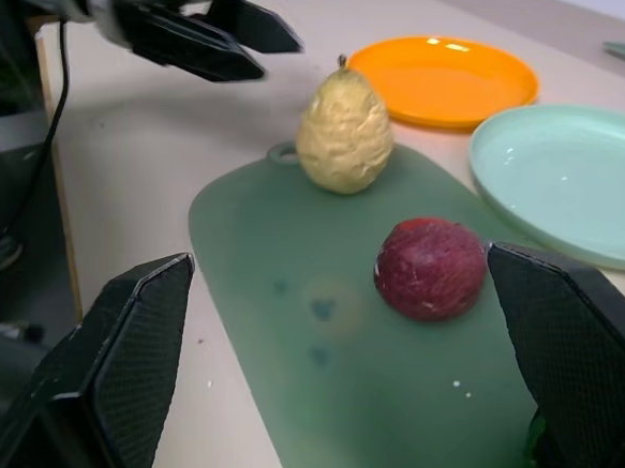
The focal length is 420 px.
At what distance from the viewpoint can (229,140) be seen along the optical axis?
0.384 metres

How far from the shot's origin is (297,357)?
0.231m

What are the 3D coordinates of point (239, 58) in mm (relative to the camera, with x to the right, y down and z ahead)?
(-39, -95, 228)

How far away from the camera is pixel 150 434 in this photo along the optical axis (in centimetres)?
7.1

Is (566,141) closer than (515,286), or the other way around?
(515,286)

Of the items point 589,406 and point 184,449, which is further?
point 184,449

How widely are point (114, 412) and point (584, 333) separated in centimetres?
7.3

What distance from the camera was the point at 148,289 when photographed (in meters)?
0.074

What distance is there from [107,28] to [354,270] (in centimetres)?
20.8

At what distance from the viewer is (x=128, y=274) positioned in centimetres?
7.8

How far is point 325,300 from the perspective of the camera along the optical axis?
258 millimetres

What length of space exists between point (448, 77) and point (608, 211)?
9.23 inches

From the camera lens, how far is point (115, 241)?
0.969 feet

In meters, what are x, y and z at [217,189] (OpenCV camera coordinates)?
(-0.076, -0.036, 0.335)

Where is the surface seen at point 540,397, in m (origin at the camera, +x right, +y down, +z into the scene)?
(0.043, 0.031, 0.080)

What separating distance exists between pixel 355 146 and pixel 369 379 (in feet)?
0.493

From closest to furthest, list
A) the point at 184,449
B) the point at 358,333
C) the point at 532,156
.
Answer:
the point at 184,449
the point at 358,333
the point at 532,156

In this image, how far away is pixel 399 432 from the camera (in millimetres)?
202

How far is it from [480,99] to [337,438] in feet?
1.208

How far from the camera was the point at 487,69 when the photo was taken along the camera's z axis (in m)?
0.475

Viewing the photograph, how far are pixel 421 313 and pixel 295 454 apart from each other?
0.318 feet

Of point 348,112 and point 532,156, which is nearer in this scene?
point 348,112

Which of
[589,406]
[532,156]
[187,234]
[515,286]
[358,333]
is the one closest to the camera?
[589,406]
